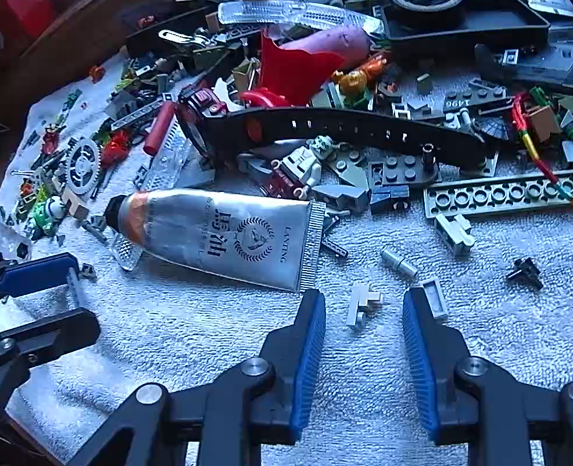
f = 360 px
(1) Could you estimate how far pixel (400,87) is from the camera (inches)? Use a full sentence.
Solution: In this image, the depth of pixel (400,87) is roughly 6.8in.
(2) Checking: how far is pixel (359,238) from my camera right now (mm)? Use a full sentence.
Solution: From the viewpoint of this photo, pixel (359,238) is 144mm away.
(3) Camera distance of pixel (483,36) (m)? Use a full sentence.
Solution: Pixel (483,36) is at a depth of 0.145m.
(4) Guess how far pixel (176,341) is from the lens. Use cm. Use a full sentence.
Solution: From the viewpoint of this photo, pixel (176,341) is 15.9cm away.
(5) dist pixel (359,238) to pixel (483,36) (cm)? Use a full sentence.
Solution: From pixel (359,238) to pixel (483,36) it is 12.7cm.
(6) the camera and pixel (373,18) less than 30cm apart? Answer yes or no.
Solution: Yes
